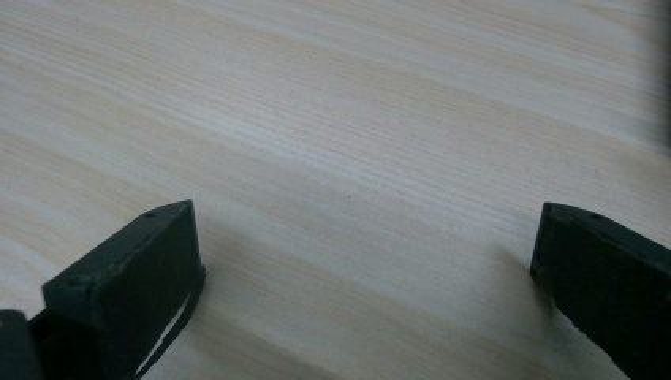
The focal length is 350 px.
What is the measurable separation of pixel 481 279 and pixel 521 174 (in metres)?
0.04

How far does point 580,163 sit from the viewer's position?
114 millimetres

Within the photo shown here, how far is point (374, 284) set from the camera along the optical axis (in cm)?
9.6

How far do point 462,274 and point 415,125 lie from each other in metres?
0.05

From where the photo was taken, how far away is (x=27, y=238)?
0.10m

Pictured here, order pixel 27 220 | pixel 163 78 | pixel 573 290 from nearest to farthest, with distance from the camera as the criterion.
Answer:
pixel 573 290 → pixel 27 220 → pixel 163 78

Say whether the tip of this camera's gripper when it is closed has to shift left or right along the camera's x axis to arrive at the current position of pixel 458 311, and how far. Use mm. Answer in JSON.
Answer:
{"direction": "right", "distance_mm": 24}

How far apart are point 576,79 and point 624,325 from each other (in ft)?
0.34

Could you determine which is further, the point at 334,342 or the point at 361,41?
the point at 361,41

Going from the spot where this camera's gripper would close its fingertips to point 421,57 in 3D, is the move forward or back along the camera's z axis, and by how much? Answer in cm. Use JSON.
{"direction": "forward", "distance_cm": 2.4}

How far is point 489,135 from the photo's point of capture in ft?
0.39

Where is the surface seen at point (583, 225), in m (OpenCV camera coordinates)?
(0.051, 0.007, 0.070)

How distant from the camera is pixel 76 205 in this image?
10.8 cm

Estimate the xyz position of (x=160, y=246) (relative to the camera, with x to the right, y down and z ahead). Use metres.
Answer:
(-0.034, 0.011, 0.068)

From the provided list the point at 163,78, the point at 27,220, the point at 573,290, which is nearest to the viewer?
the point at 573,290

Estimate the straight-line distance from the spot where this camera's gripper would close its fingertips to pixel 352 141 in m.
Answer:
0.02

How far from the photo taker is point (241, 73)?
133mm

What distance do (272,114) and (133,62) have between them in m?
0.06

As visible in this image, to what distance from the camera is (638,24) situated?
0.474 feet

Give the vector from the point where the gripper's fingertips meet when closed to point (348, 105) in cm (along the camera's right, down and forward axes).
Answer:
(-0.4, -3.7, 1.3)

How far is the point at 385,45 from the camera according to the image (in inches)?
5.50

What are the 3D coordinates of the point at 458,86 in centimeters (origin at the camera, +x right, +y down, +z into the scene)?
(4.7, -3.9, 13.0)

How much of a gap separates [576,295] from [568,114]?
0.08 m

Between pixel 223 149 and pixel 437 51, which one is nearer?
pixel 223 149

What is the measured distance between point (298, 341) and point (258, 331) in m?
0.01

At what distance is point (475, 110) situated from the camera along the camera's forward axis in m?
0.12

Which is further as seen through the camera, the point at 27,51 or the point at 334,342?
the point at 27,51
